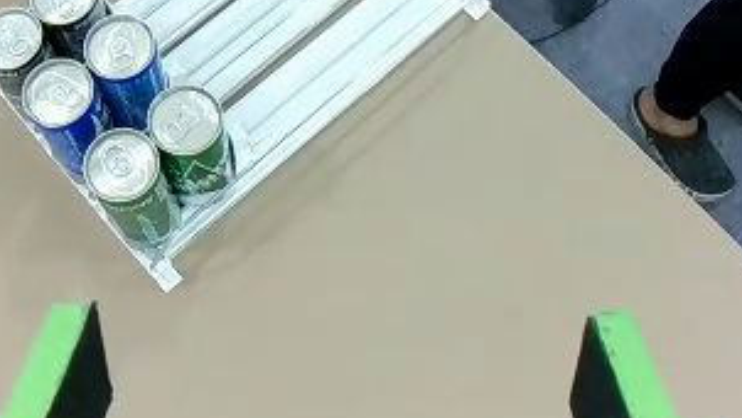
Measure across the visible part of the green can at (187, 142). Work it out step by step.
Actual span ≈ 4.5 cm
Opposite edges: (161, 150), (225, 131)
Apparent span = √((225 - 161)² + (150 - 131)²) = 67 px
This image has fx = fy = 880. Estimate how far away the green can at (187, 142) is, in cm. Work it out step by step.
Distance from the camera = focal length · actual span / apparent span = 880 · 4.5 / 67 = 59.1 cm
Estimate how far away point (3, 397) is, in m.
0.644
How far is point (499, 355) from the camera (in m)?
0.669
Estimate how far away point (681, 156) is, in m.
1.634
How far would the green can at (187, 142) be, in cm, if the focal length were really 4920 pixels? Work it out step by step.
Distance from the camera = focal length · actual span / apparent span = 4920 · 4.5 / 67 = 330.4 cm
